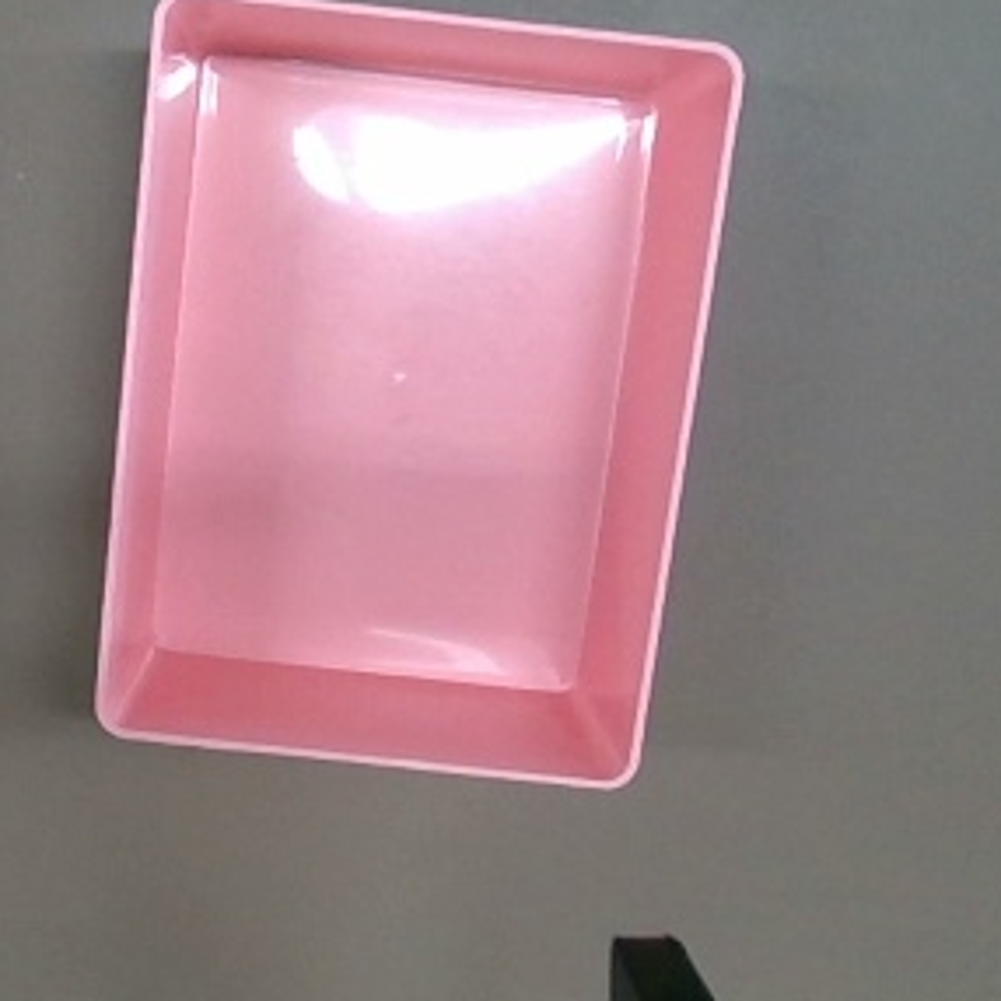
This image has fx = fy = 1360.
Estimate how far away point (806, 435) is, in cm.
66.7
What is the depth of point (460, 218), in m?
0.654
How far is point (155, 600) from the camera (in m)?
0.692
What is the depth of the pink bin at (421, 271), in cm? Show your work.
Actual size ≈ 32.5 cm
Edges: (372, 760), (451, 19)
Size in the image = √((451 - 372)² + (760 - 19)²) = 745 px
Depth = focal length × actual size / size in the image = 1360 × 32.5 / 745 = 59.3 cm
